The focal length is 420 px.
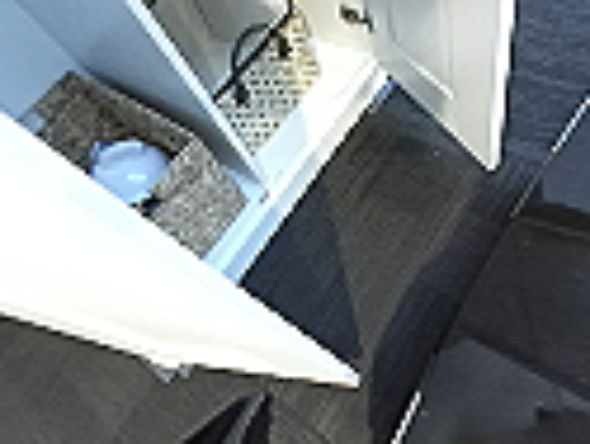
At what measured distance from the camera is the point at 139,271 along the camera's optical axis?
0.271 meters

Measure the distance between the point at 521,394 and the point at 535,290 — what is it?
0.436 ft

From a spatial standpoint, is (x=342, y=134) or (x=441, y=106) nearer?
(x=441, y=106)

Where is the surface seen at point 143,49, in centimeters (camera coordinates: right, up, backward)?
(-21.3, 24.4, -61.9)

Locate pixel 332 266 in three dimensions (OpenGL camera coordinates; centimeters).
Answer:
(7.4, -8.7, -81.5)

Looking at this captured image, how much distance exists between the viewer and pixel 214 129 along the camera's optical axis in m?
0.738

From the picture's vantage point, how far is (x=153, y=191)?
2.250 ft

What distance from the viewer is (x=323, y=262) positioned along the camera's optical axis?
0.827m

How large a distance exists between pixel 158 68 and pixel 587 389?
0.680m

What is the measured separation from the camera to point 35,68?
2.995 feet

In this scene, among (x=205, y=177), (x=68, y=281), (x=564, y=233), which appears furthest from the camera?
(x=205, y=177)

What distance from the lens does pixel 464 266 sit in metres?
0.733

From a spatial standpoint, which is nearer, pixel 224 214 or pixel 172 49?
pixel 172 49

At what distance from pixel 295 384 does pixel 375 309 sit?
0.629 feet

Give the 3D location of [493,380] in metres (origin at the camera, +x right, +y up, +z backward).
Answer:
(0.197, -0.158, -0.406)

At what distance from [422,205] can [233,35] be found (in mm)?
628

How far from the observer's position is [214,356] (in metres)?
0.607

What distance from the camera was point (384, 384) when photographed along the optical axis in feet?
2.231

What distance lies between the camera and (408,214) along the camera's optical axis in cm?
81.7

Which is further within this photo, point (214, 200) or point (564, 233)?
point (214, 200)

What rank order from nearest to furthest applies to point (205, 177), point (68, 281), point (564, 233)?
point (68, 281), point (564, 233), point (205, 177)

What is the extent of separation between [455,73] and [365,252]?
0.349 meters

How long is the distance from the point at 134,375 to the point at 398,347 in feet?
1.692
